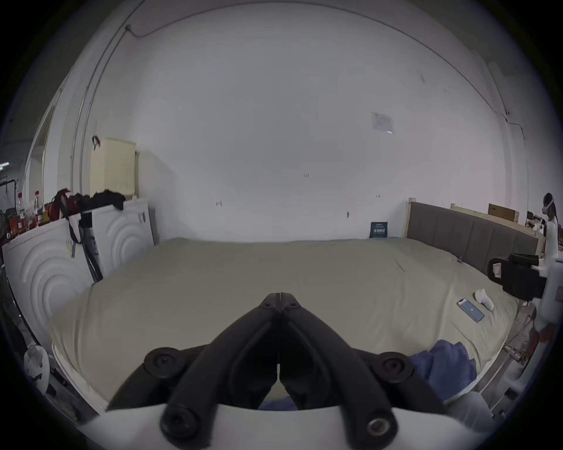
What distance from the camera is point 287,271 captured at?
28.69 inches

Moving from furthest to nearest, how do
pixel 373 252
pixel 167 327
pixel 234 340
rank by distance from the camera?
pixel 373 252 → pixel 167 327 → pixel 234 340

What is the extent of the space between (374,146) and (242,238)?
4.186 feet

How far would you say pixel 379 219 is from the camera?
123.7 centimetres

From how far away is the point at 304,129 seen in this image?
42.07 inches

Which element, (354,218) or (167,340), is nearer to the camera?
(167,340)

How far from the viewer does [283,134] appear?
3.519ft

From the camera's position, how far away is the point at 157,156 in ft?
3.467

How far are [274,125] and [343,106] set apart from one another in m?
0.579

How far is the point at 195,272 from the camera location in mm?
677

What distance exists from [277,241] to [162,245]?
2.793 ft

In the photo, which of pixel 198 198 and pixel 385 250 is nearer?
pixel 385 250

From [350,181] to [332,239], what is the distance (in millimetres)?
472

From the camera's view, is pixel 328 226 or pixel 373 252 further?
pixel 328 226

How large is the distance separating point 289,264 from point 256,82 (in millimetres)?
1320

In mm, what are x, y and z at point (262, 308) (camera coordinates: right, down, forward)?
(-11, 49, 90)

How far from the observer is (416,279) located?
0.570 meters

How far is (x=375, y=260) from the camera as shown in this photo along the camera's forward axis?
31.12 inches

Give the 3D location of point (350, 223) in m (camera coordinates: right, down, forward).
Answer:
(0.541, -0.016, 1.236)

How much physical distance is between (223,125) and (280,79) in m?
0.577

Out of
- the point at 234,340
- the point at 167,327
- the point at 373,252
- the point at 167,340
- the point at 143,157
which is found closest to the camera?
the point at 234,340

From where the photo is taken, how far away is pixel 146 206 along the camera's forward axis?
3.295 feet

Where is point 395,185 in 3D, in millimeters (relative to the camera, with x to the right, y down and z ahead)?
(967, -339, 1177)
